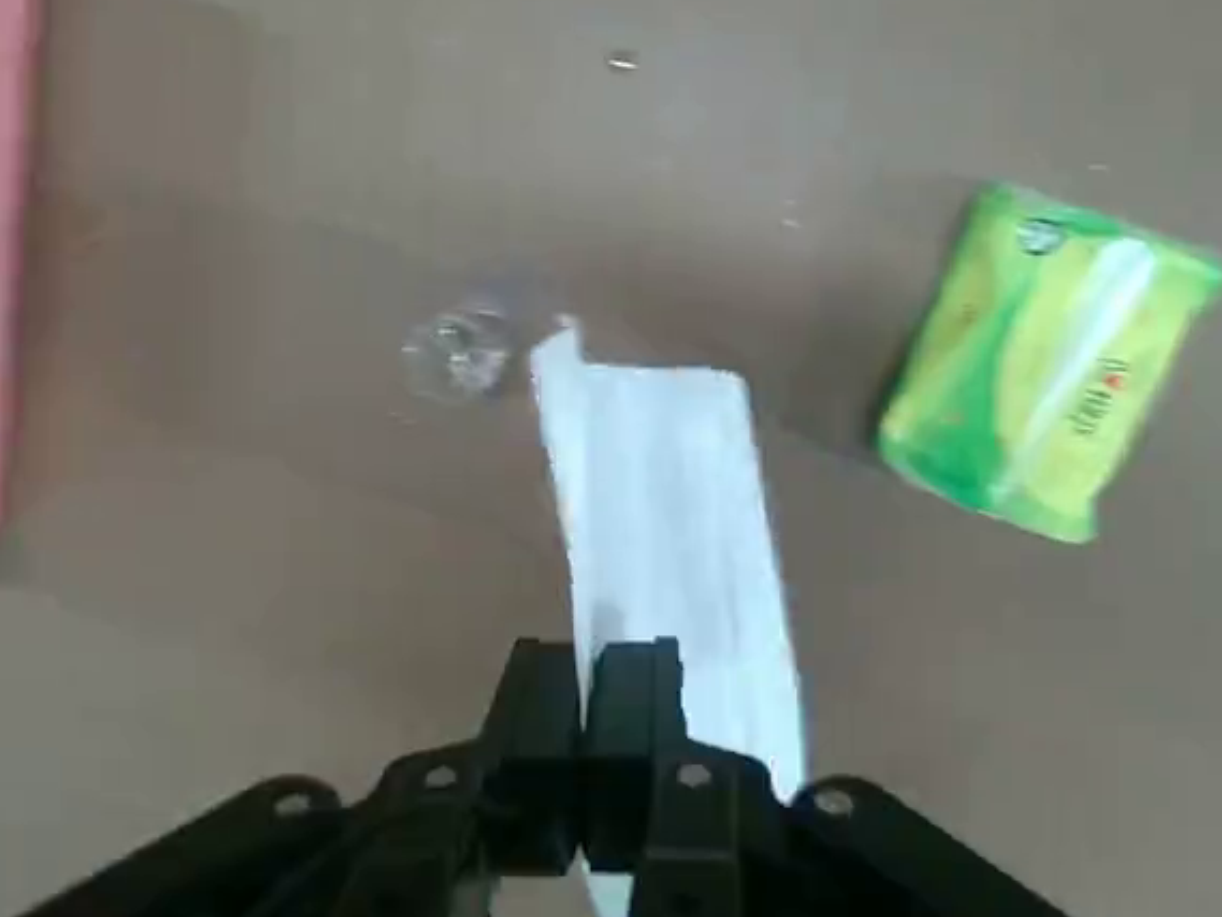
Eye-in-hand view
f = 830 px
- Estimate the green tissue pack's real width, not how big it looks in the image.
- 0.095 m.
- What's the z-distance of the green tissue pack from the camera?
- 0.323 m.
